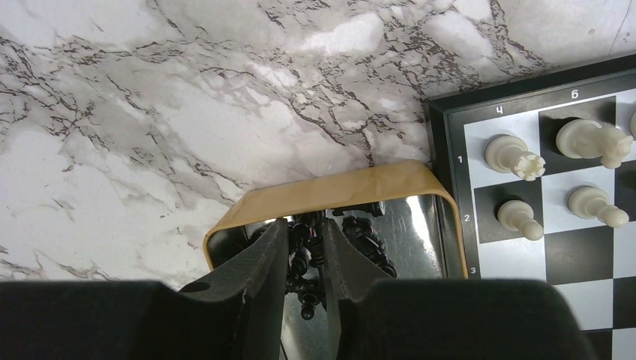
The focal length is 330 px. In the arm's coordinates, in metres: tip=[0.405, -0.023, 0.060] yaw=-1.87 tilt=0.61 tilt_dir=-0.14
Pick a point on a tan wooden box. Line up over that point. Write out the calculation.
Tan wooden box: at (337, 187)
Where the gripper would land: (315, 196)
Offset right in the picture: about 0.014 m
Offset up in the picture: about 0.014 m
Picture right, in the arm's axes = (cos(yaw), sin(yaw)) = (cos(-1.87), sin(-1.87)) = (-0.295, -0.956)
Picture up, in the arm's axes = (-sin(yaw), cos(yaw)) = (0.956, -0.295)
Move = offset right * picture right + offset up * picture up = 0.014 * (-0.295, -0.956) + 0.014 * (0.956, -0.295) = (0.009, -0.018) m
Goal = tip + move = (0.405, -0.023) + (0.009, -0.018) = (0.414, -0.041) m
Distance to move = sqrt(0.009^2 + (-0.018)^2) = 0.02012 m
Already lined up (within 0.02 m)? 0.02012 >= 0.02, so no
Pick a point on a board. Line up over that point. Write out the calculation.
Board: at (585, 255)
Where the gripper would land: (315, 196)
Offset right in the picture: about 0.142 m
Offset up in the picture: about -0.021 m
Picture right, in the arm's axes = (cos(yaw), sin(yaw)) = (cos(-1.87), sin(-1.87)) = (-0.295, -0.956)
Picture up, in the arm's axes = (-sin(yaw), cos(yaw)) = (0.956, -0.295)
Move = offset right * picture right + offset up * picture up = 0.142 * (-0.295, -0.956) + (-0.021) * (0.956, -0.295) = (-0.062, -0.130) m
Goal = tip + move = (0.405, -0.023) + (-0.062, -0.130) = (0.343, -0.153) m
Distance to move = sqrt((-0.062)^2 + (-0.130)^2) = 0.144 m
Already lined up (within 0.02 m)? 0.144 >= 0.02, so no
